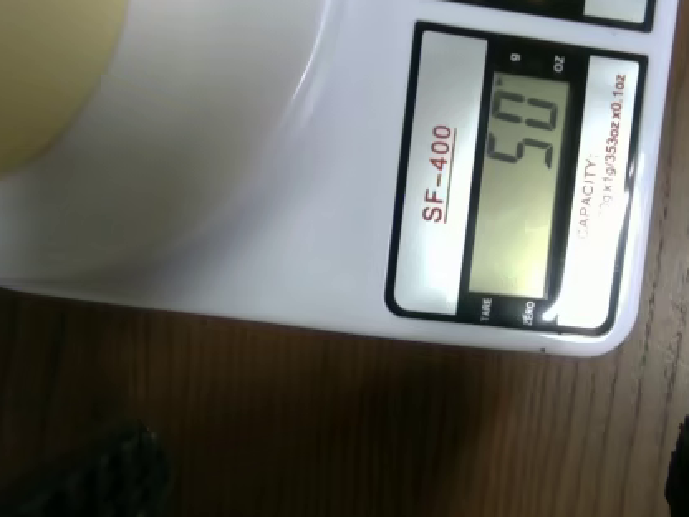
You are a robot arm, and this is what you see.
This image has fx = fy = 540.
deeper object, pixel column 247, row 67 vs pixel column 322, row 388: pixel column 322, row 388
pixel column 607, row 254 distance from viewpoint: 122 millimeters
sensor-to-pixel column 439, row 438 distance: 147 millimeters
